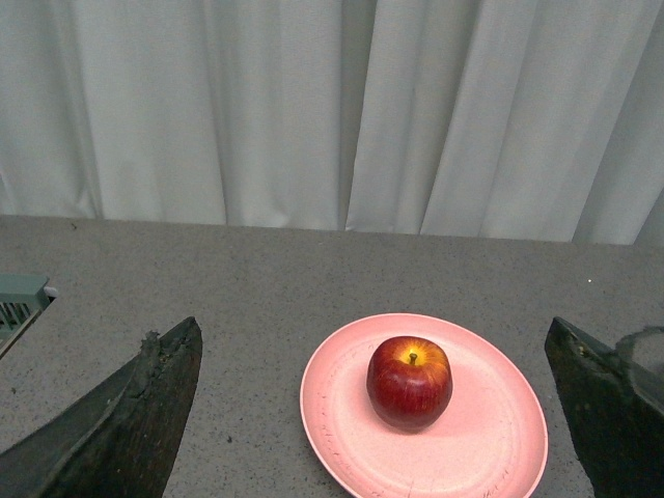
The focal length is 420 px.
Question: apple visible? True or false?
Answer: True.

